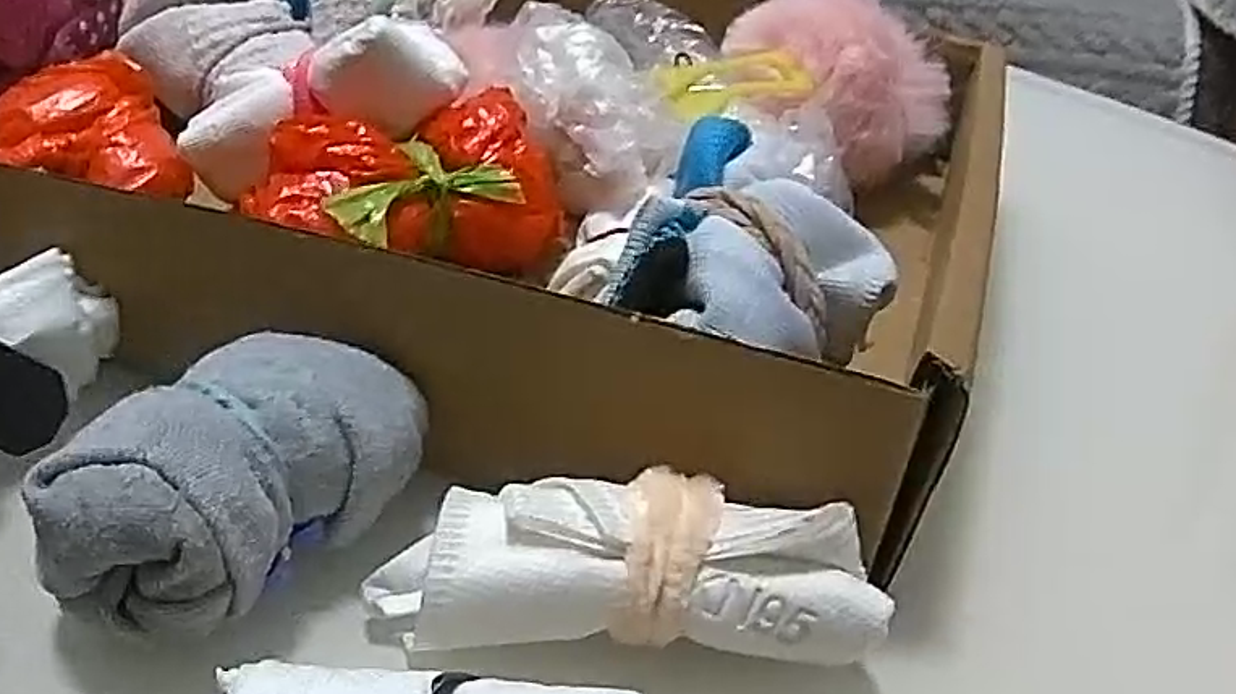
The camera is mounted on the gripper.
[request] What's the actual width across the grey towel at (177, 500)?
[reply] I'd estimate 3.3 cm.
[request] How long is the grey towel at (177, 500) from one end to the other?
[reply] Maybe 6.7 cm.
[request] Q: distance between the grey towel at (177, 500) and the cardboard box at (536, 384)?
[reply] Somewhere around 6.8 cm.
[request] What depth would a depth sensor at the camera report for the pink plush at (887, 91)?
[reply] 29.7 cm, roughly.
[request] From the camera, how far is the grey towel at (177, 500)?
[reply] It's roughly 17.0 cm from the lens.
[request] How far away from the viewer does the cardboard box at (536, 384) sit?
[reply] 20.6 cm, roughly.
